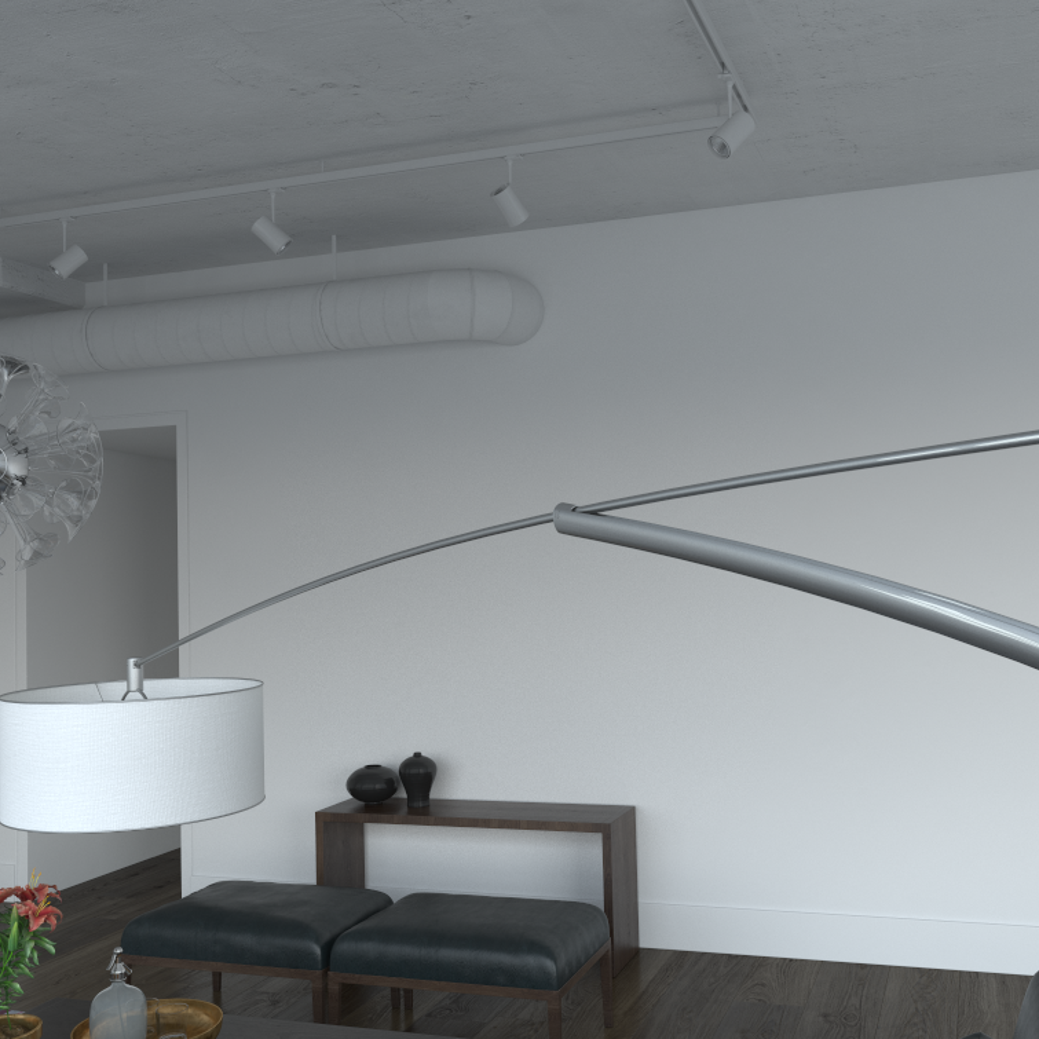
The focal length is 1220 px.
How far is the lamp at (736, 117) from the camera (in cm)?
372.8
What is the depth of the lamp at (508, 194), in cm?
437.7
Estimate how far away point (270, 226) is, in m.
4.63
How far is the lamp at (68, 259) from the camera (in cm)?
498.7
